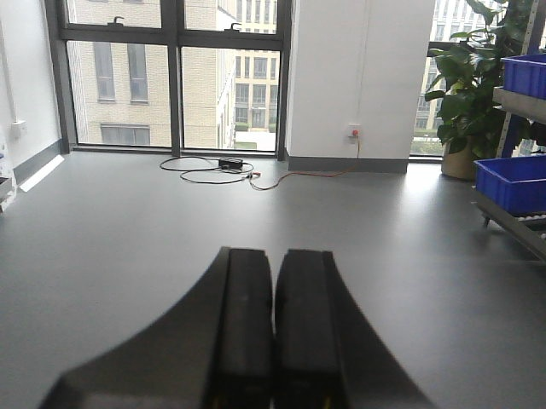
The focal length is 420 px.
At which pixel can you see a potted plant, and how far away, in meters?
(473, 95), 2.743 meters

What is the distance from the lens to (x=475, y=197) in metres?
2.289

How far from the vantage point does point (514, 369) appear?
52.45 inches

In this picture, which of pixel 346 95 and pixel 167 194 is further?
pixel 346 95

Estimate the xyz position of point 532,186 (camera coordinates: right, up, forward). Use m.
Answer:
(1.207, -0.002, 1.927)

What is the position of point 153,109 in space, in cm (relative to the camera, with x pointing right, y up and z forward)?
(-82.0, 56.4, 312.2)

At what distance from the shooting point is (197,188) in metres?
2.600

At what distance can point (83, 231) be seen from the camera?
2014 millimetres

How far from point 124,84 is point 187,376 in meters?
3.246

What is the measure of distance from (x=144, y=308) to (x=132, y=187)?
46.51 inches

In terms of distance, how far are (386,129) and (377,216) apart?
89.2 centimetres

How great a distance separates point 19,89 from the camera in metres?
2.509

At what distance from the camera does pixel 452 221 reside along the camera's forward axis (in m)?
2.343

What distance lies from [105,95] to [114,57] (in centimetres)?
27.8

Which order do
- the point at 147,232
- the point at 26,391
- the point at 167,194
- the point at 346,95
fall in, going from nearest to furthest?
the point at 26,391 < the point at 147,232 < the point at 167,194 < the point at 346,95

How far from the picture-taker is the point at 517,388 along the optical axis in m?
1.261

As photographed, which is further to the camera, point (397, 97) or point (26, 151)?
point (397, 97)

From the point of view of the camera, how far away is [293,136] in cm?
295.1
